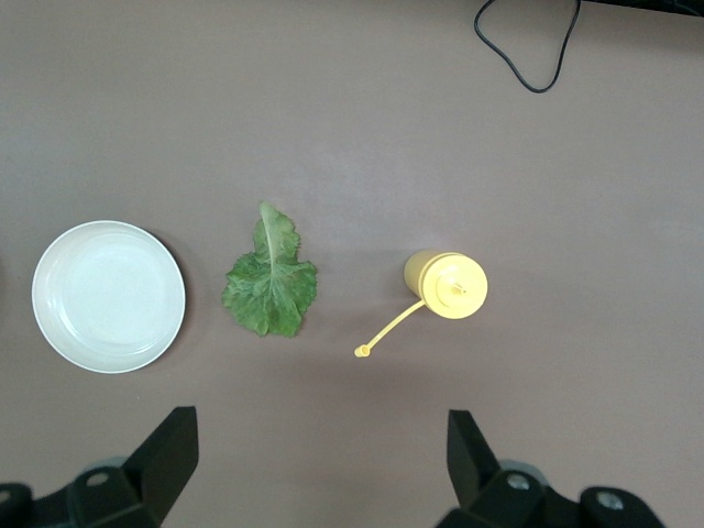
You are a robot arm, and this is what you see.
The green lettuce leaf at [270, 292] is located 16 inches from the end effector's fingertips.
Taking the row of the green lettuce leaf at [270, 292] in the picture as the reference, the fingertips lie below it.
